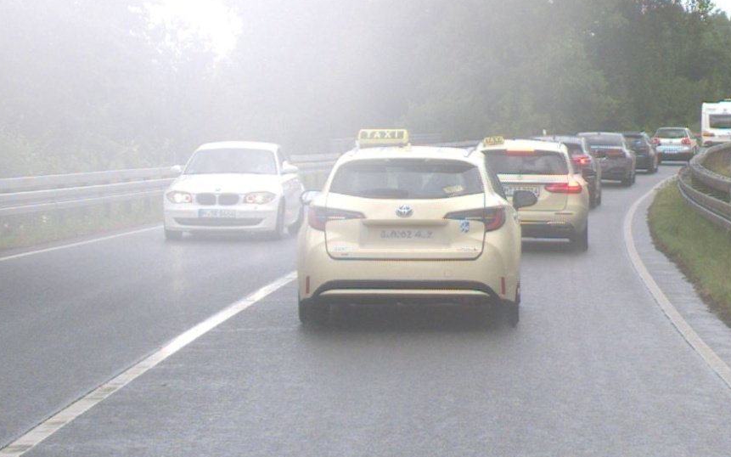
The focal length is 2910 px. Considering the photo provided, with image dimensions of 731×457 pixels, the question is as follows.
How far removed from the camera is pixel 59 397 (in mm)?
17053

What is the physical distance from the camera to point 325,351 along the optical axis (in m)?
20.2

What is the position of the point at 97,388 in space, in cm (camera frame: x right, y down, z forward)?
(-161, 96, 1759)

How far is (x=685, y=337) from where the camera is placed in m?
22.0

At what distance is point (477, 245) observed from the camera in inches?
870

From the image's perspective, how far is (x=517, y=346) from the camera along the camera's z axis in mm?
21079

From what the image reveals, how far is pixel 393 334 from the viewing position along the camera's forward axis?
22.4 metres

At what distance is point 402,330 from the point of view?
74.6 feet

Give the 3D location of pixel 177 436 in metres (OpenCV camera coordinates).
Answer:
(-0.95, 1.04, 14.75)

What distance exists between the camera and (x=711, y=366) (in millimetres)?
19344

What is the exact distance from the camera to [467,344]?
2147 cm
